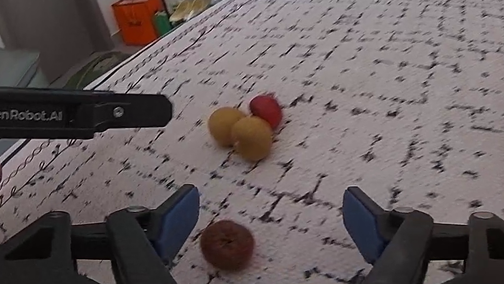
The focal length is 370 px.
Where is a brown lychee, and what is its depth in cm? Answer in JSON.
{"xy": [227, 244], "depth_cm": 16.0}
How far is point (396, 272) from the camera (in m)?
0.064
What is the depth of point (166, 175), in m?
0.235
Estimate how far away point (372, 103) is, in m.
0.250
